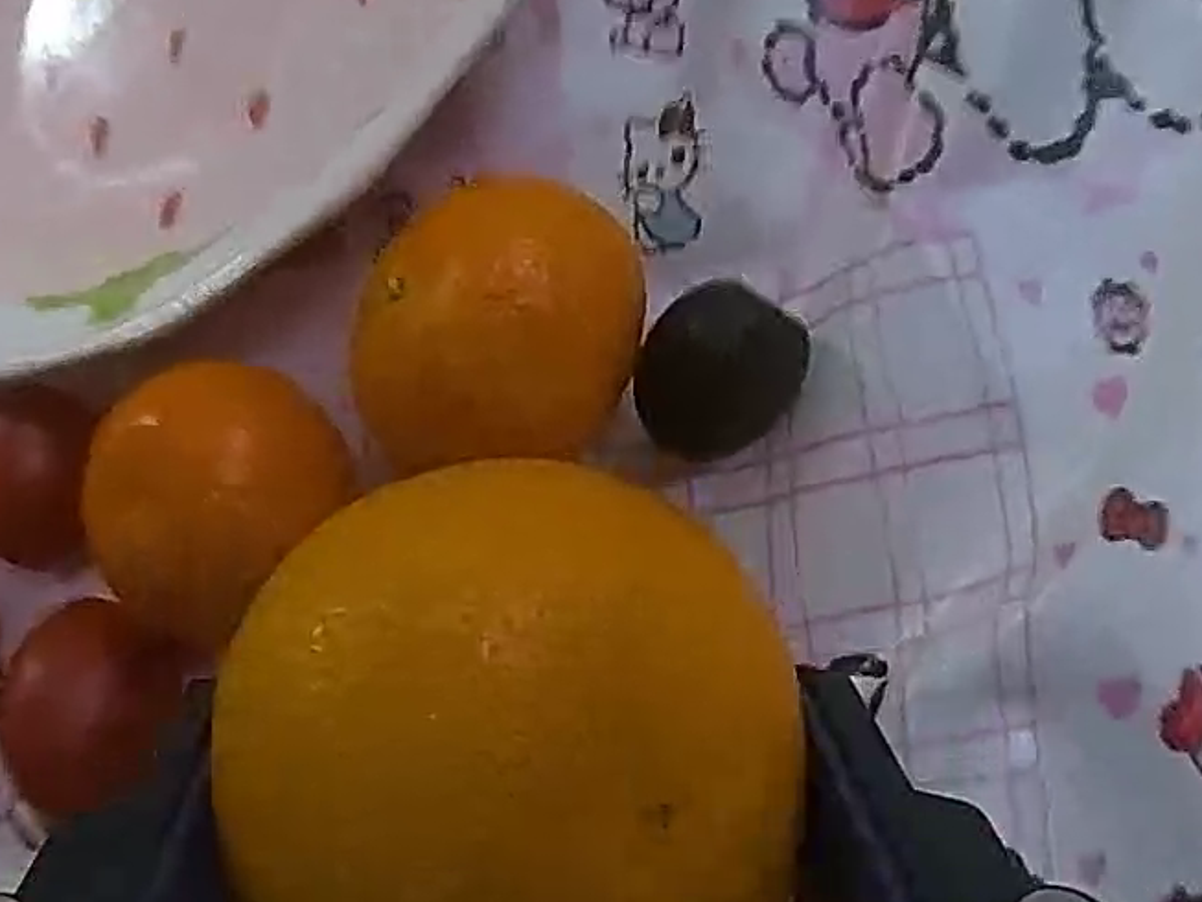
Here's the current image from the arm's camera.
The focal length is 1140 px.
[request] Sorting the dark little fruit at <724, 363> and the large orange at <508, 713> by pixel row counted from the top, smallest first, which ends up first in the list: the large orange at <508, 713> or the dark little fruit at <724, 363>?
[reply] the dark little fruit
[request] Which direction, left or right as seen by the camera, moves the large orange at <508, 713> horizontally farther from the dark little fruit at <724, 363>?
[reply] left
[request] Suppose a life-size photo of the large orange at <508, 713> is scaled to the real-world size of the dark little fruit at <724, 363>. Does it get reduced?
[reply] yes
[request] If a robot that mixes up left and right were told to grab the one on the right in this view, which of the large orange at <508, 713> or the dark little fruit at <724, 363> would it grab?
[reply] the large orange
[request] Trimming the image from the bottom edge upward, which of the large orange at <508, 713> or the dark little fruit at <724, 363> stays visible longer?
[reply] the dark little fruit
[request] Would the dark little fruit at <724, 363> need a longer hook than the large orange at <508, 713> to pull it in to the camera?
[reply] yes
